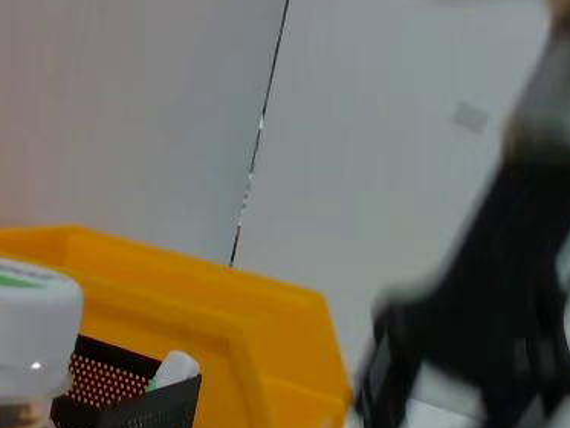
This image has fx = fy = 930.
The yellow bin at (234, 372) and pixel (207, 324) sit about 2.6 cm from each other.
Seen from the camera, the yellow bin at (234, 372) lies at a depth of 44.6 cm.
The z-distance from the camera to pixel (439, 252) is 84.7 cm.
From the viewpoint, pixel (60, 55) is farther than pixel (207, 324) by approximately 18.4 cm.
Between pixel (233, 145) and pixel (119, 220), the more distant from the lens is pixel (233, 145).
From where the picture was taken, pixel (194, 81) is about 79.3 cm away.
